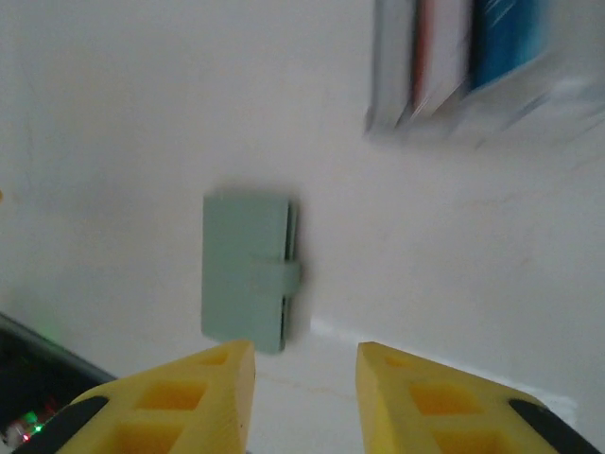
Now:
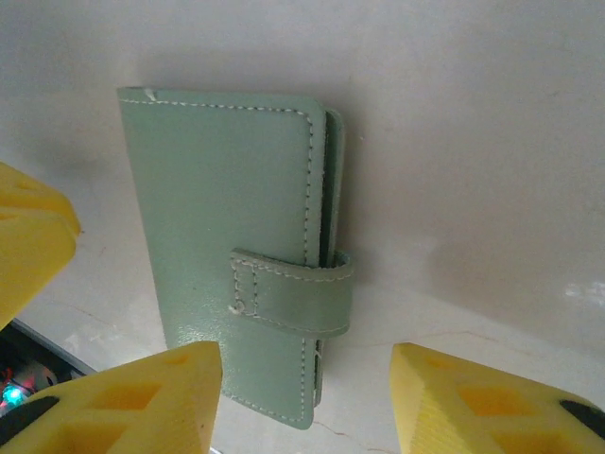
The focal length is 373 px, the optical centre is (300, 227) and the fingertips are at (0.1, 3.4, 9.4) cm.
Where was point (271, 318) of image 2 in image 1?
[264, 288]
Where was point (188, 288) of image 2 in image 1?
[225, 282]
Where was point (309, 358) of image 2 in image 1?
[277, 310]
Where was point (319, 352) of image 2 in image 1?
[284, 305]
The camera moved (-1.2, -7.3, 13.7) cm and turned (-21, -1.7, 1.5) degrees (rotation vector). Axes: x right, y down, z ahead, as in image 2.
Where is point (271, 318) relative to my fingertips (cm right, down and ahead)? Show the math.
Match in image 1: (264, 288)
Lens distortion: small
Corrected for the turn = (264, 288) rotated by (21, 1.7, -1.5) degrees = (275, 150)
Parallax in y = 150 - 318 = -168 px
Pixels from centre = 150 - 227 = -77 px
Depth = (focal length * move down - pixels from centre * move ahead) / parallax = (373 * (-7.3) - (-77) * 13.7) / (-168) = (-2722.9 - (-1054.9)) / (-168) = -1668 / (-168) = 9.9 cm
Right of the camera = (x - centre x) * depth / focal length = (271 - 300) * 9.9 / 373 = -0.8 cm
Down from the camera = (y - centre y) * depth / focal length = (318 - 227) * 9.9 / 373 = 2.4 cm
Offset = (right, down, depth) - fingertips = (-0.8, 2.4, 9.9) - (0.1, 3.4, 9.4) = (-0.9, -1.0, 0.5) cm
Between the fingers? maybe
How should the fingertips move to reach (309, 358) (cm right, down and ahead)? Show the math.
Match in image 1: (277, 310)
Lens distortion: small
Corrected for the turn = (277, 310) rotated by (21, 1.7, -1.5) degrees = (289, 172)
Parallax in y = 172 - 358 = -186 px
Pixels from centre = 172 - 227 = -55 px
Depth = (focal length * move down - pixels from centre * move ahead) / parallax = (373 * (-7.3) - (-55) * 13.7) / (-186) = (-2722.9 - (-753.5)) / (-186) = -1969.4 / (-186) = 10.6 cm
Right of the camera = (x - centre x) * depth / focal length = (309 - 300) * 10.6 / 373 = 0.3 cm
Down from the camera = (y - centre y) * depth / focal length = (358 - 227) * 10.6 / 373 = 3.7 cm
Offset = (right, down, depth) - fingertips = (0.3, 3.7, 10.6) - (0.1, 3.4, 9.4) = (0.2, 0.3, 1.2) cm
Between the fingers? maybe
